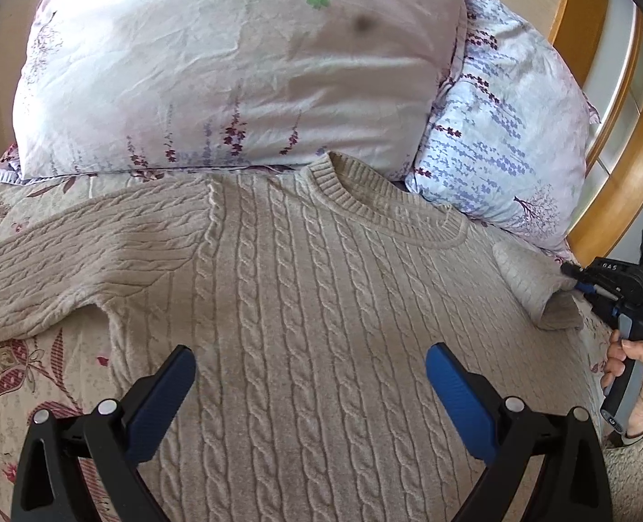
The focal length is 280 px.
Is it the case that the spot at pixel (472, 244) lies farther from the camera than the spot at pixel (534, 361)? Yes
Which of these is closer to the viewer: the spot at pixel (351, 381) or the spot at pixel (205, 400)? The spot at pixel (205, 400)
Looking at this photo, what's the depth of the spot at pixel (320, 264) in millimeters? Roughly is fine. 215mm
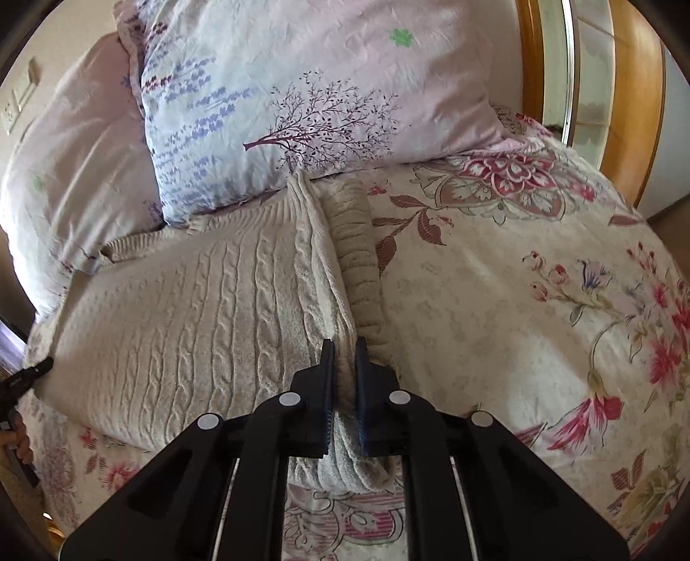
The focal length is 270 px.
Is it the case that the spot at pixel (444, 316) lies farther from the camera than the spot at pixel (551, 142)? No
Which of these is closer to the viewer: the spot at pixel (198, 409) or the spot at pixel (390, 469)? The spot at pixel (390, 469)
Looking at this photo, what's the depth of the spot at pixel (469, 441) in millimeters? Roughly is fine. 60mm
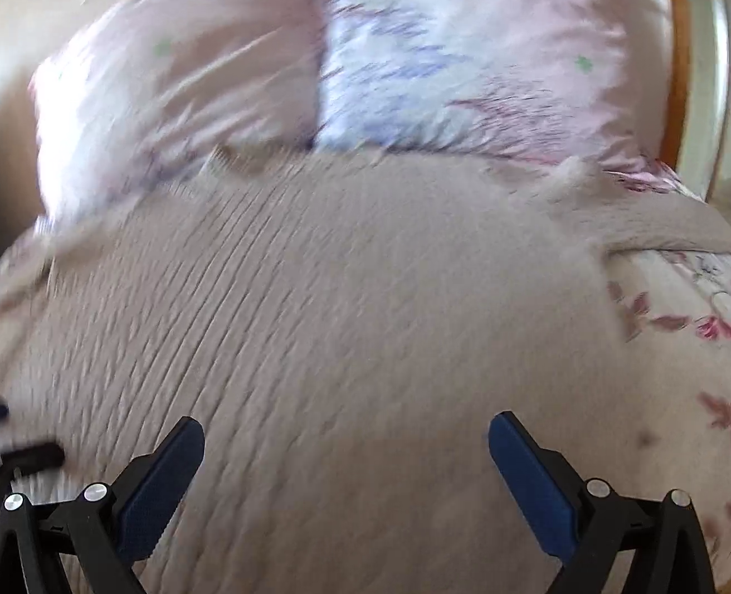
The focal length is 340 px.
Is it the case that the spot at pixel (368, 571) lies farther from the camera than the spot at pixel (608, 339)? No
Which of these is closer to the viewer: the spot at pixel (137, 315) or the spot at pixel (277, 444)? The spot at pixel (277, 444)
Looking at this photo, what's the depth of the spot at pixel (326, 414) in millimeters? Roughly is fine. 138mm
